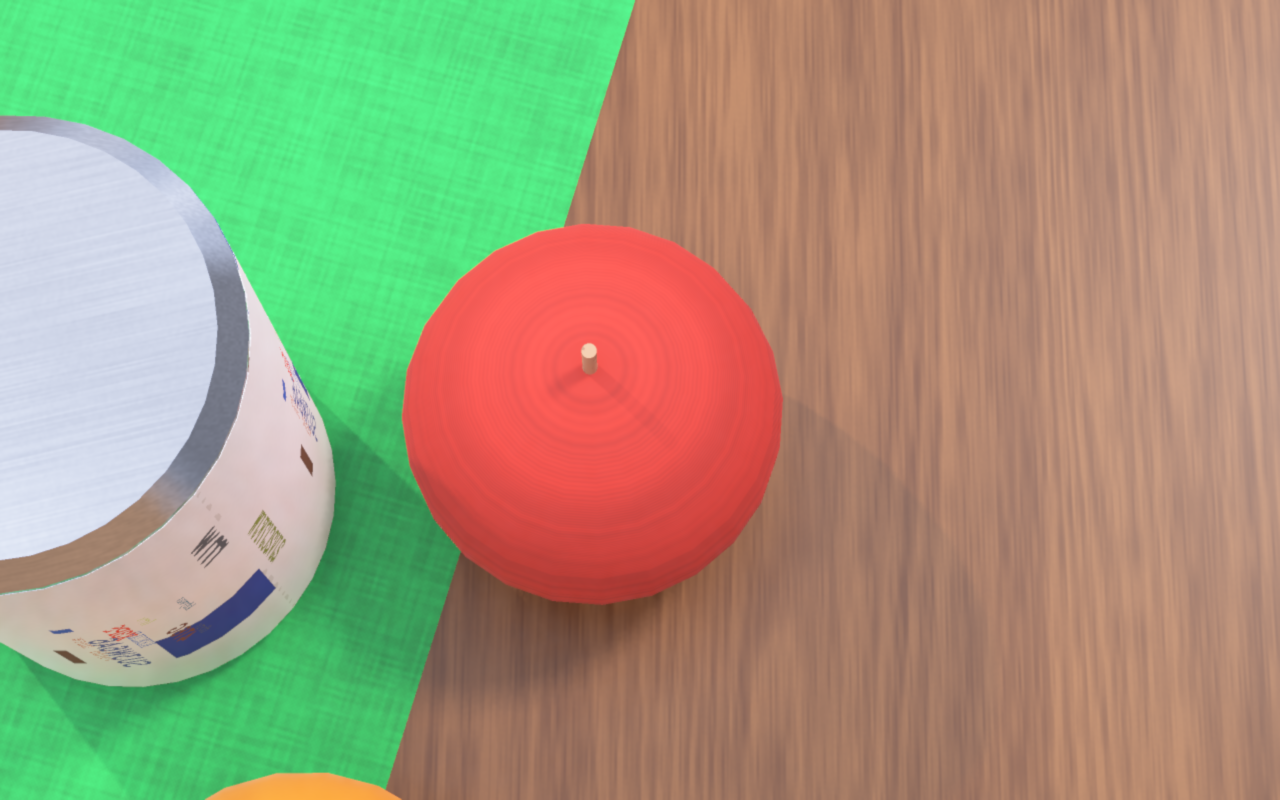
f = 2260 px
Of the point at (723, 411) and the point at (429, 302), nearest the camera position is the point at (723, 411).
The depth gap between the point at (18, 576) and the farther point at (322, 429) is 4.0 inches.
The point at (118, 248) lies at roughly 13.2 inches from the camera.
